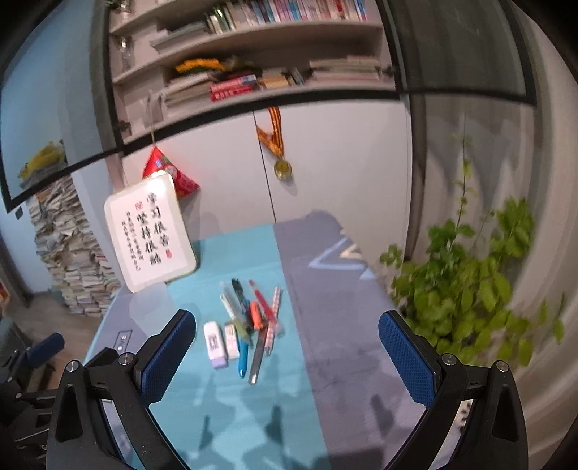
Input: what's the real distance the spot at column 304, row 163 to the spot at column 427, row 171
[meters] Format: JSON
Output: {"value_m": 0.498}
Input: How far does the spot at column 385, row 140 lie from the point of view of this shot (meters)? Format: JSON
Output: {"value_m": 0.656}
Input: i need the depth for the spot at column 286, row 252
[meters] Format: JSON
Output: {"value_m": 0.482}
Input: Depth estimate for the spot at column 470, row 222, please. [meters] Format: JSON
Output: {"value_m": 0.535}
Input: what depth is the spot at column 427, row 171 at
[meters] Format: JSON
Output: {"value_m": 0.716}
